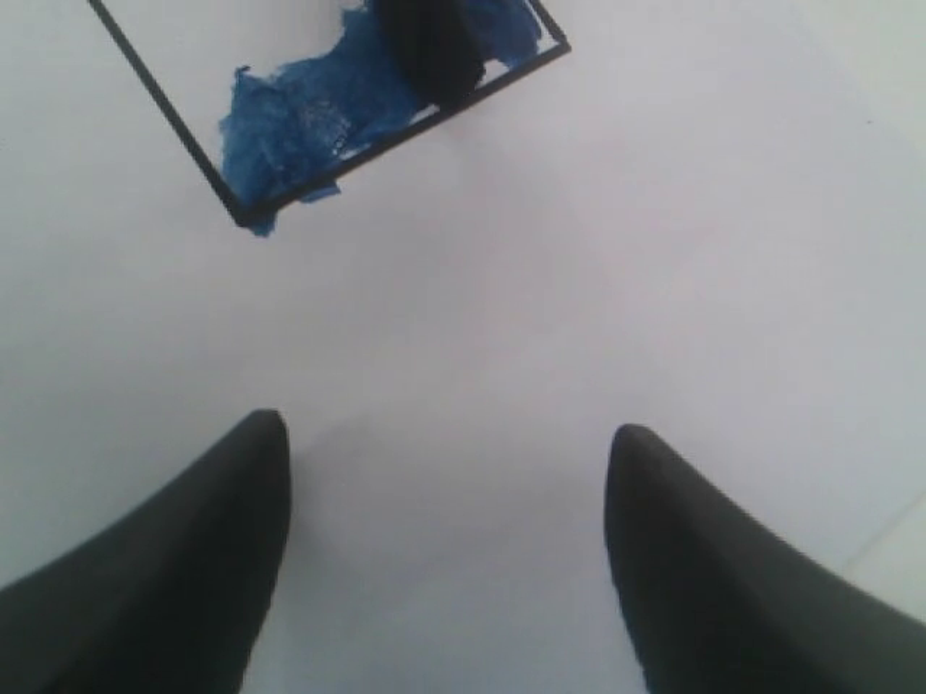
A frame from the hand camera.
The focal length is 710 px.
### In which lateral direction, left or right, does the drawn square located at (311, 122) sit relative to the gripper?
left

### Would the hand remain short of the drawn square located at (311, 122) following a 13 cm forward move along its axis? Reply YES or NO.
NO

